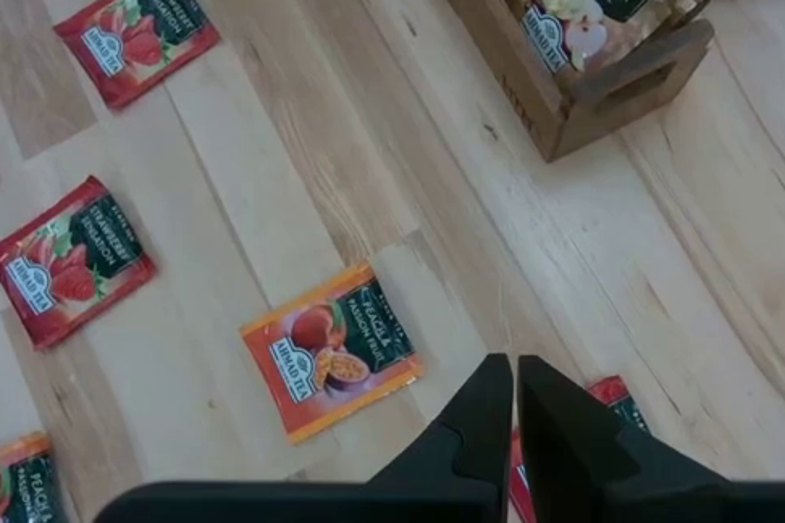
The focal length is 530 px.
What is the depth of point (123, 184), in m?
0.287
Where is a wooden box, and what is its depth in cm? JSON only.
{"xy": [566, 118], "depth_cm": 23.4}
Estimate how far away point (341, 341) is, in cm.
26.4
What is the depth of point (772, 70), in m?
0.279
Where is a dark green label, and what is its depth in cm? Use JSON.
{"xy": [99, 225], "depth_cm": 27.9}
